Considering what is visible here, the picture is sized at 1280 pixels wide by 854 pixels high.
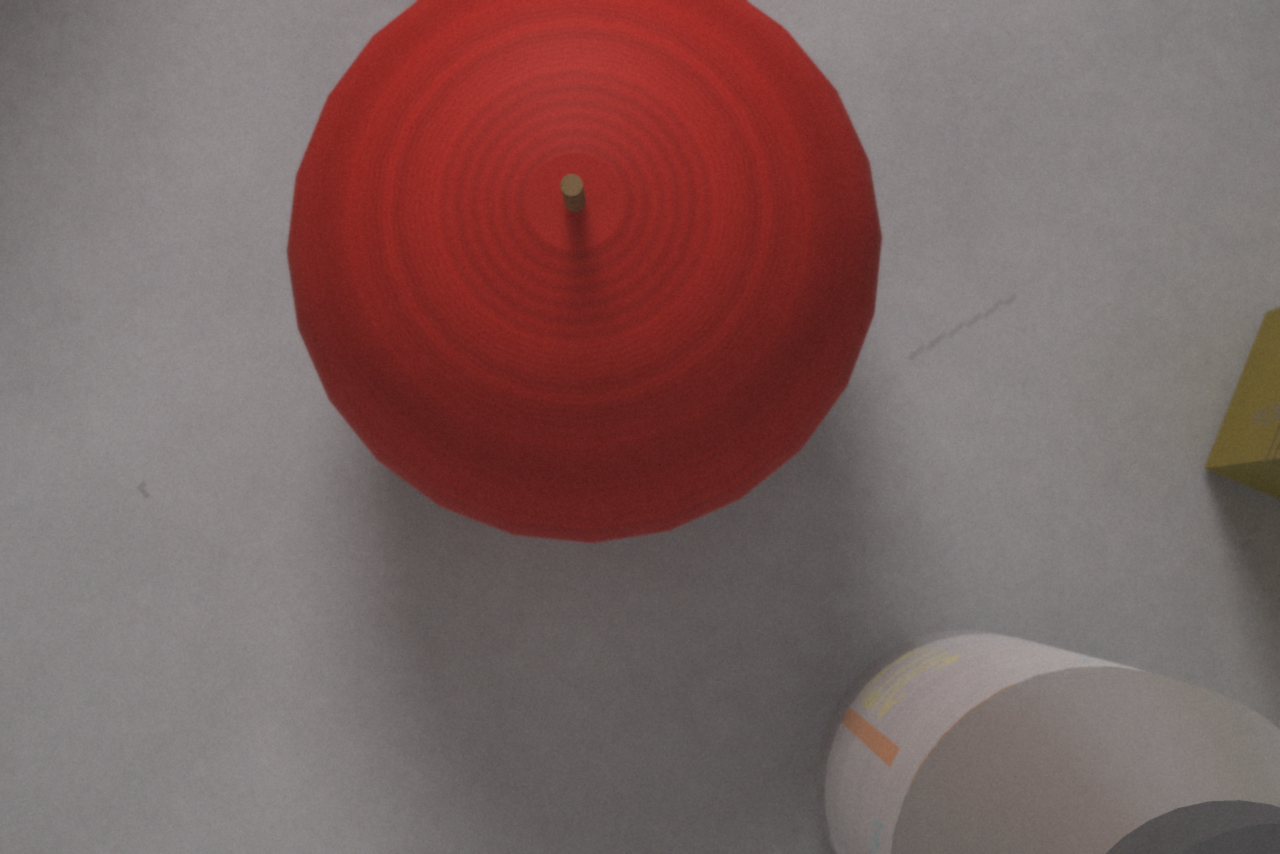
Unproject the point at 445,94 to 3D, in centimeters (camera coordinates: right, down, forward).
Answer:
(-2.3, -4.0, 22.5)

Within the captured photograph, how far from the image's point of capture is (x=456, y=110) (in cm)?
22.4

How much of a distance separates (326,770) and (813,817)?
0.248 feet

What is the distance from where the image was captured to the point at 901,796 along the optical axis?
204mm

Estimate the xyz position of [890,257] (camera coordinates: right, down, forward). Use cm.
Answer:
(3.9, -2.7, 29.4)

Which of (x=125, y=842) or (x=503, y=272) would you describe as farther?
(x=125, y=842)

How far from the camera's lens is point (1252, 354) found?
0.290m

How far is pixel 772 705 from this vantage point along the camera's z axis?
0.950 ft

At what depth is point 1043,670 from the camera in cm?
20.7

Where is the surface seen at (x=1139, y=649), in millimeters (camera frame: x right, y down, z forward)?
(77, 34, 290)

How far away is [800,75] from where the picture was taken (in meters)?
0.237

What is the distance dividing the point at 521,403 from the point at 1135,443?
114 millimetres

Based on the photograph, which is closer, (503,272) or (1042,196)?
(503,272)

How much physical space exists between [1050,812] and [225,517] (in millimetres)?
159

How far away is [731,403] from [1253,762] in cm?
8.0

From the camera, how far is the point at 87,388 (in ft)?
0.962

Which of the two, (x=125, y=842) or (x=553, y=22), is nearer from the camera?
(x=553, y=22)

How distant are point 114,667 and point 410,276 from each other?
0.102 m

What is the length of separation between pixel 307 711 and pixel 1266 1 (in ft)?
0.614

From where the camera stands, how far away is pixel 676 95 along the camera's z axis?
0.224 m

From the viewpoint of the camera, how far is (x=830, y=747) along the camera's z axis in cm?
27.6
